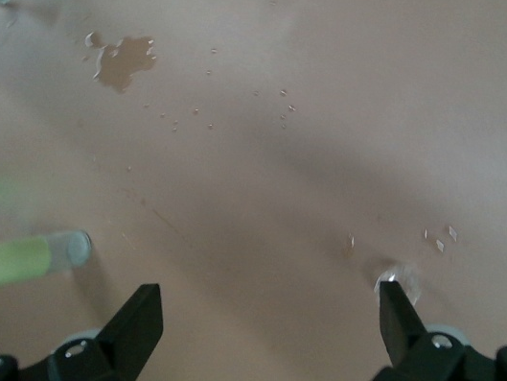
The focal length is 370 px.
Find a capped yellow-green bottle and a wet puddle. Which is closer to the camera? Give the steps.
Capped yellow-green bottle: at (35, 256), depth ≈ 63.1 cm
Wet puddle: at (122, 60), depth ≈ 73.2 cm
Comparison: 63.1 < 73.2
Closer to the camera: capped yellow-green bottle
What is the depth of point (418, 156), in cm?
51.0
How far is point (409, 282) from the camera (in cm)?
50.2
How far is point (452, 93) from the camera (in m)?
0.50
